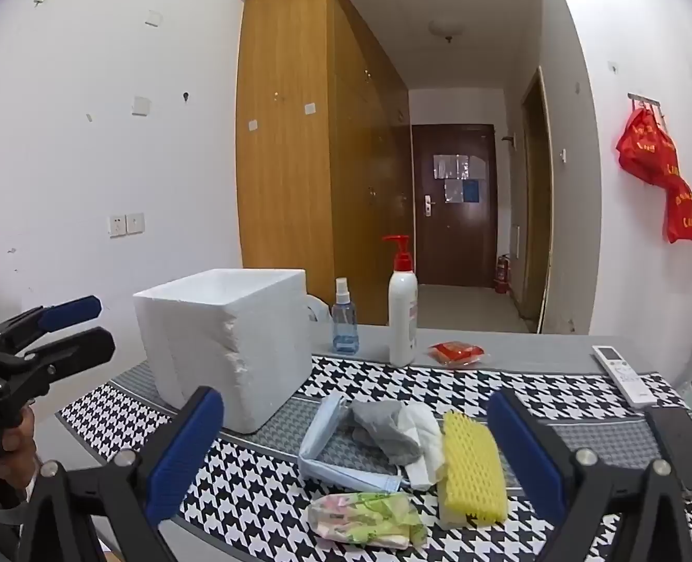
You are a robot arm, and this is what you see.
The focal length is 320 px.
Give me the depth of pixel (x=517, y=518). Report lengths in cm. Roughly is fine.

Maybe 18 centimetres.

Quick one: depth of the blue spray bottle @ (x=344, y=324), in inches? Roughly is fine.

That's 21 inches.

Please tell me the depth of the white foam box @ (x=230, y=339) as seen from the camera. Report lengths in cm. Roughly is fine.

I'd estimate 30 centimetres.

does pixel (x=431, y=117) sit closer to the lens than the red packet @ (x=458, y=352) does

no

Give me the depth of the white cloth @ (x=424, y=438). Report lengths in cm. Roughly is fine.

Around 28 centimetres.

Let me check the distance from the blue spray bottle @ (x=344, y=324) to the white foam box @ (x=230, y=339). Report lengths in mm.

Straight line: 258 millimetres.

